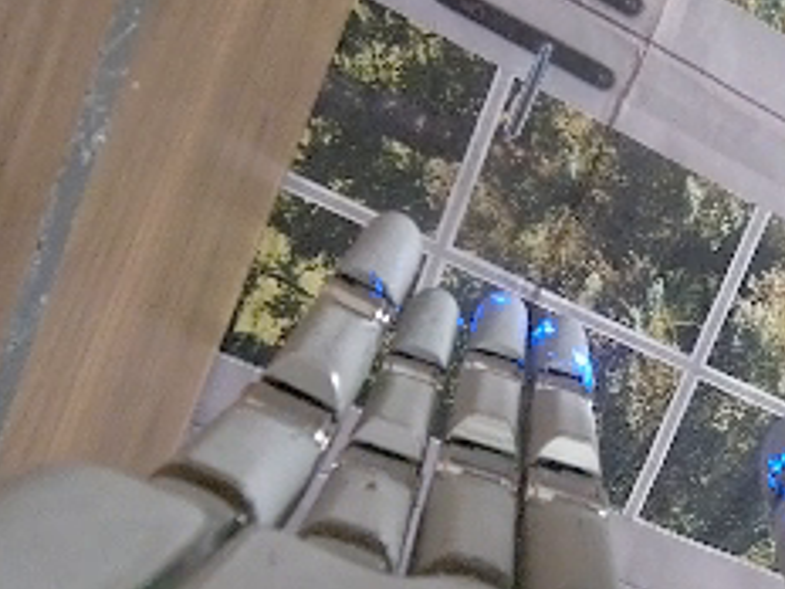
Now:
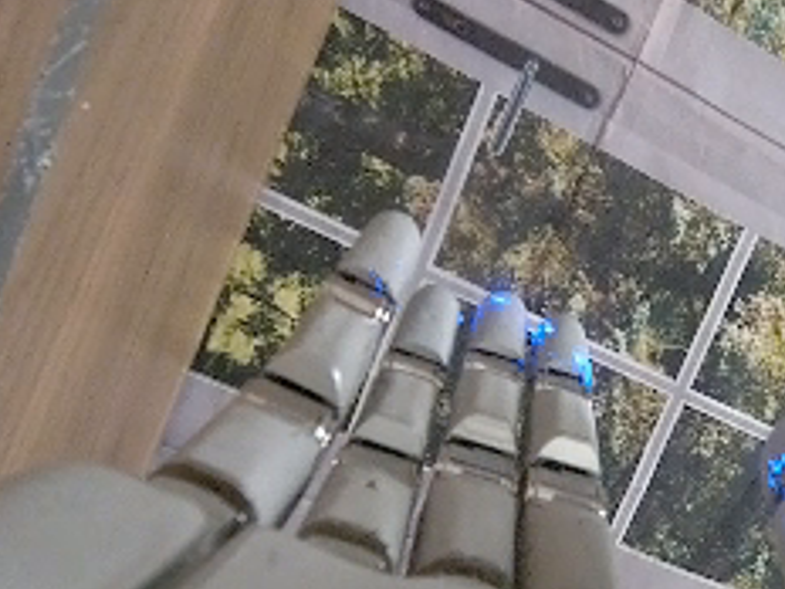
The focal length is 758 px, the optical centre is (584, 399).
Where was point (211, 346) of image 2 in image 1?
[239, 328]
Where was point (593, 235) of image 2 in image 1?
[609, 214]
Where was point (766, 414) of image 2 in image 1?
[780, 390]
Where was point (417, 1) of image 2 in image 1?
out of view
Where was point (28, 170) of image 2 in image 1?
[85, 145]
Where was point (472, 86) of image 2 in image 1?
[489, 69]
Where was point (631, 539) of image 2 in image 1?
[647, 513]
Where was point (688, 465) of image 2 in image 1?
[703, 440]
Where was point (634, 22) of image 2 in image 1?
[647, 3]
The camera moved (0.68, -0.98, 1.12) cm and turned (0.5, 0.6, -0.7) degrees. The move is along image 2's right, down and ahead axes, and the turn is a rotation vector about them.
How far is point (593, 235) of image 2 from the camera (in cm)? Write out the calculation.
Same point in image 1: (609, 214)
Lens distortion: small, but non-square pixels can throw off triangulation
Depth by eye ≈ 50.0 cm
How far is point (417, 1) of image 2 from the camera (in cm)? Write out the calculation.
Same point in image 1: out of view, so can't triangulate
Depth by eye ≈ 45.2 cm
